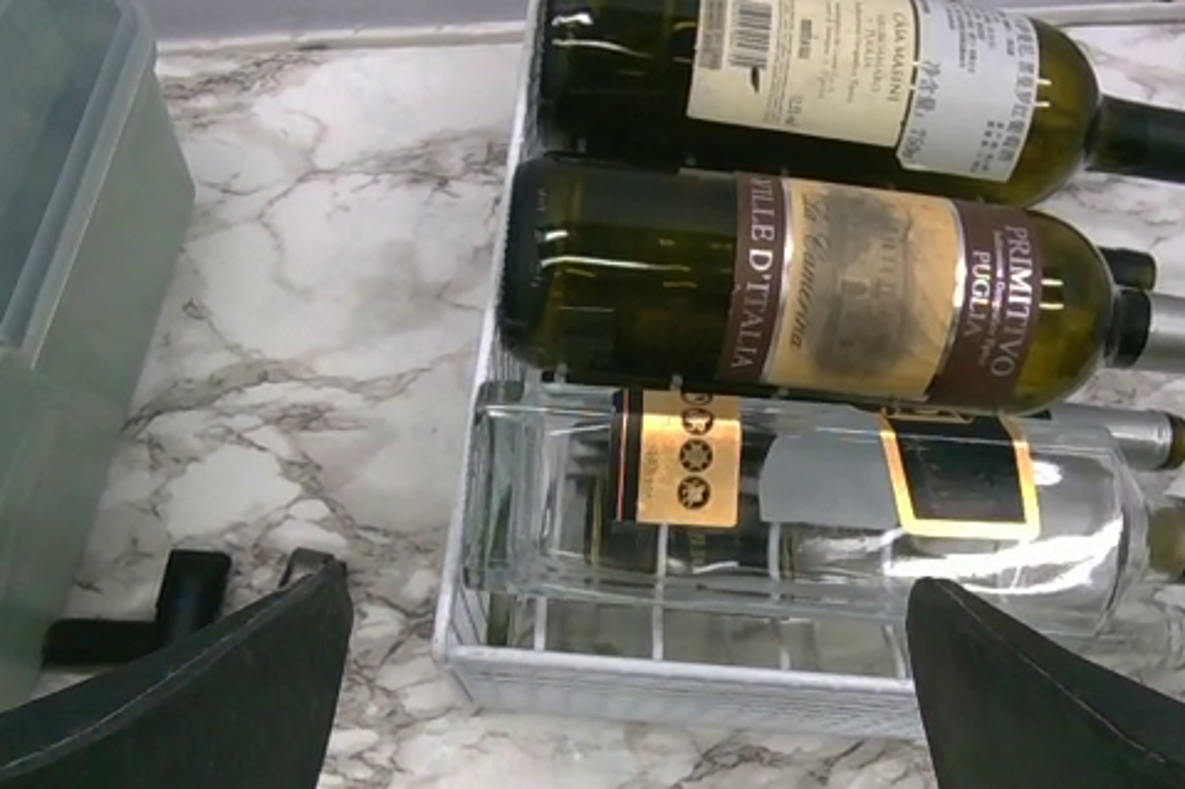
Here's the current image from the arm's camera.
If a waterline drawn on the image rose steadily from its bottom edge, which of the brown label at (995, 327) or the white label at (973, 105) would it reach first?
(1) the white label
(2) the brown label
2
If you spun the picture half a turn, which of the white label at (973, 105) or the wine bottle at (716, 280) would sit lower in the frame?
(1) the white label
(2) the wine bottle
1
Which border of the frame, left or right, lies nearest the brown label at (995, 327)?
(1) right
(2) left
1
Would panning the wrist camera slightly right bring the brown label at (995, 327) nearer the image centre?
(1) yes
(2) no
1
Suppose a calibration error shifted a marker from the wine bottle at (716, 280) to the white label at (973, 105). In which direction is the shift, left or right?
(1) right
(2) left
1
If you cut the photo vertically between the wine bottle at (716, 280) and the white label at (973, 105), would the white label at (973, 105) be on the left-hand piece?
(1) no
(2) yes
1
